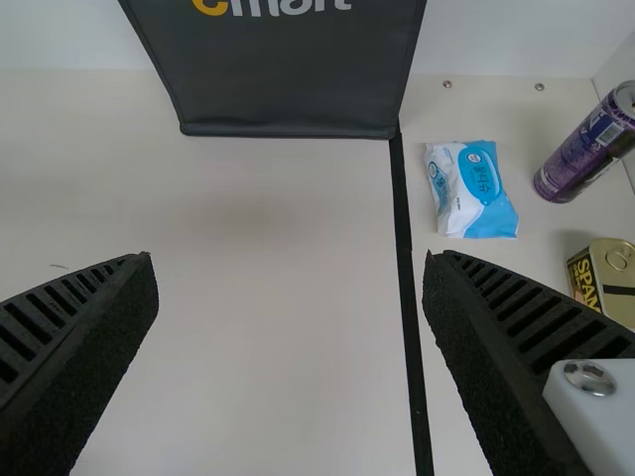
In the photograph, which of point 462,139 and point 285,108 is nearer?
point 285,108

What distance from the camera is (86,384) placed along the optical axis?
77 mm

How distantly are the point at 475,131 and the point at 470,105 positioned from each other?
0.048 meters

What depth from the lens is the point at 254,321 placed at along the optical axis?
0.429 m

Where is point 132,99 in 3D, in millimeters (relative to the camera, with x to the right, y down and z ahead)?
(-270, -201, 562)

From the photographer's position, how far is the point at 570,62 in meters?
0.576

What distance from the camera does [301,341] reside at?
0.422 meters

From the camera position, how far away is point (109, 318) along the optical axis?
86mm

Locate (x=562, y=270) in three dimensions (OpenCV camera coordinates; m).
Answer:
(0.293, 0.039, 0.464)

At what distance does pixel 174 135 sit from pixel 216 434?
382mm

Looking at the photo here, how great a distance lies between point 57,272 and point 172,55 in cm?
28.2

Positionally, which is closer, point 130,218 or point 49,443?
point 49,443

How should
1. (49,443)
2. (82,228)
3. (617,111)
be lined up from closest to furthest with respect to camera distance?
(49,443)
(617,111)
(82,228)

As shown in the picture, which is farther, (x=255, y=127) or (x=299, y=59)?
(x=255, y=127)

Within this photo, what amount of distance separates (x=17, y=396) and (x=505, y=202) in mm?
464

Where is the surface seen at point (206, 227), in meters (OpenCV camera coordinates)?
(-0.136, -0.012, 0.476)

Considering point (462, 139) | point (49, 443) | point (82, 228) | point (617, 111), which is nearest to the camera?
point (49, 443)

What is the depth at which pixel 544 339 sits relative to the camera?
3.01 inches

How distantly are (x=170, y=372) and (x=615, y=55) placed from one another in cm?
72.7

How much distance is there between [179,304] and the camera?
43.6cm

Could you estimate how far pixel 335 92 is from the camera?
471 mm

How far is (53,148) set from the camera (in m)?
0.523

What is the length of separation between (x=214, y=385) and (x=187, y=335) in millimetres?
62
